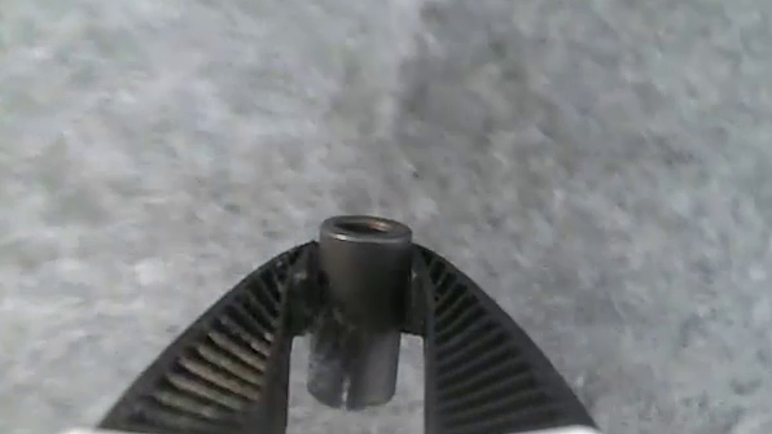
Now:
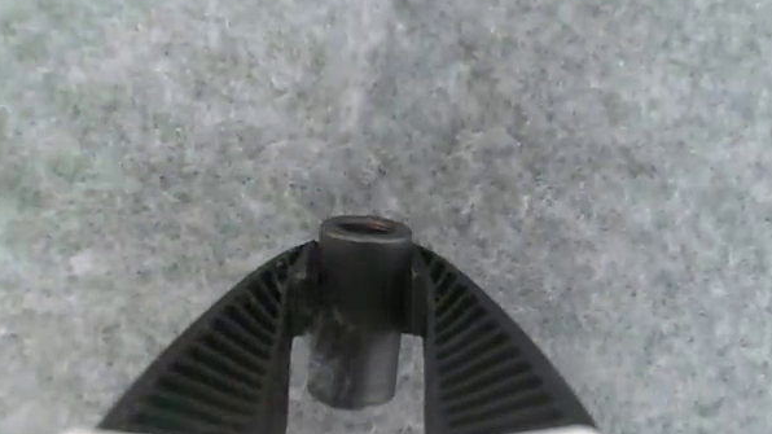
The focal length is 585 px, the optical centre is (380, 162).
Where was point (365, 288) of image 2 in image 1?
moved
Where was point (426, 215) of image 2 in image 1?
[461, 214]
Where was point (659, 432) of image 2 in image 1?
[696, 410]
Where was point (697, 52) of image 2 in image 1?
[739, 36]
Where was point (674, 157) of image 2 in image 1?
[713, 144]
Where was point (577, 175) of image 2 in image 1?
[611, 167]
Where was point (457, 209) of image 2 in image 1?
[491, 206]
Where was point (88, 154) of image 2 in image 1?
[143, 172]
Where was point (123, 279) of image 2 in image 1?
[182, 284]
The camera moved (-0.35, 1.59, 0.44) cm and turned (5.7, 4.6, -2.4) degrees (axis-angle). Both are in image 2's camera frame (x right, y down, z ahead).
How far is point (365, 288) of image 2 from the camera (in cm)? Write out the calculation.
Match in image 1: it moved, so can't triangulate
Depth ≈ 11.5 cm
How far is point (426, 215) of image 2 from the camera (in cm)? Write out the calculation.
Match in image 1: (461, 214)
Lens distortion: small
Corrected for the turn = (461, 214) rotated by (-5.7, -4.6, 2.4) degrees = (411, 275)
Shift in y = 275 - 215 = 60 px
Pixels from centre = 275 - 162 = 113 px
Depth = (focal length · move down - pixels from centre · move ahead) / shift = (585 · 1.59 - 113 · 0.44) / 60 = (930.15 - 49.72) / 60 = 880.43 / 60 = 14.7 cm
